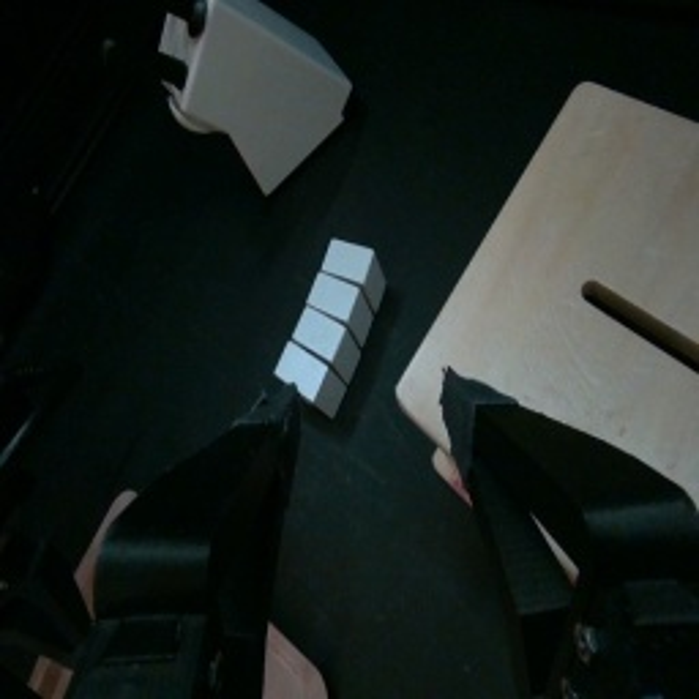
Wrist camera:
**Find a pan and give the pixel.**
Not in frame.

